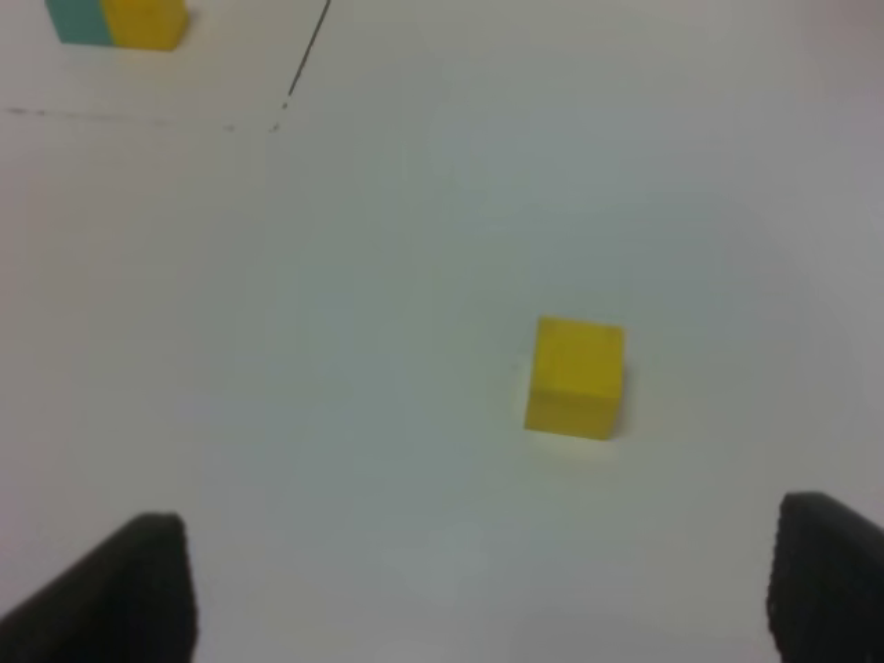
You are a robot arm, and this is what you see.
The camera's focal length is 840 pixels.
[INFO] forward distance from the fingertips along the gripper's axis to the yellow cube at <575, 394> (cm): 23.6
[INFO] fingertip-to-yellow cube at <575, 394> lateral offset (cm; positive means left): -6.3
